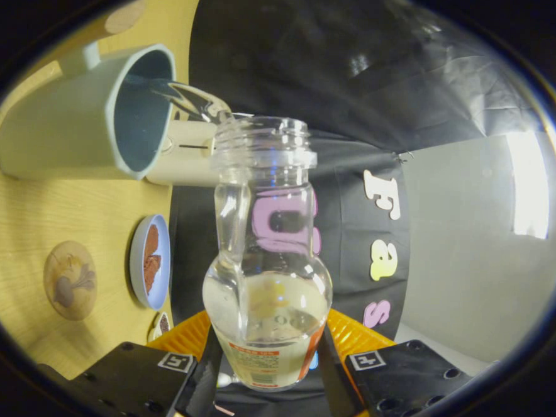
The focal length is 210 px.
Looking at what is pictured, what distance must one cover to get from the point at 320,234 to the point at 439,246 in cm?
116.7

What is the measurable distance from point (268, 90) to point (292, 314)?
92.7 cm

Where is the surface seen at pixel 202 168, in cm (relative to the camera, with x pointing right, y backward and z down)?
(-12.9, -33.2, -8.0)

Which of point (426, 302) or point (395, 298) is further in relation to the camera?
point (426, 302)

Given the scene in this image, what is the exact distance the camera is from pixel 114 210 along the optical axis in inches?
8.59

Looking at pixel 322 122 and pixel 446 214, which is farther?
pixel 446 214

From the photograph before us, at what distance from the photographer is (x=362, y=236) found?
1.054 meters

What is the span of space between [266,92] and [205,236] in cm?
73.6

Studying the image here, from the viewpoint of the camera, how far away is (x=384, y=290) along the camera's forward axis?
1030 millimetres

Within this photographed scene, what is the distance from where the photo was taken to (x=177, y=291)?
63.8 cm

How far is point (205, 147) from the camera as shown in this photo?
32.7 cm

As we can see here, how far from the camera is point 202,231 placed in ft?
2.454

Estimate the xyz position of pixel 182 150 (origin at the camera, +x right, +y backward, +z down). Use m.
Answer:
(-0.162, -0.313, -0.116)

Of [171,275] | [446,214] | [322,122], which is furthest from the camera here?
[446,214]

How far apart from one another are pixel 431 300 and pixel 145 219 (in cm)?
198.8

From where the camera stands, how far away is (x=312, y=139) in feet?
3.685

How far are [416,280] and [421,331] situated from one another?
0.605m

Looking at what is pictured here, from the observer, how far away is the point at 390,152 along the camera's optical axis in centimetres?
142.8

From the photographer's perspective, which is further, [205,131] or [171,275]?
[171,275]

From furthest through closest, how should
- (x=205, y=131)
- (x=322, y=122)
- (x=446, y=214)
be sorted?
(x=446, y=214)
(x=322, y=122)
(x=205, y=131)

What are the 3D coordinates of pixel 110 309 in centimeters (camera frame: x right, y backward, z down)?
(-21.8, -16.7, 14.5)

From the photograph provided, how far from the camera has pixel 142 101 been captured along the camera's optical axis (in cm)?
9.3

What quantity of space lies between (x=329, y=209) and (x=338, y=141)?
1.756 ft
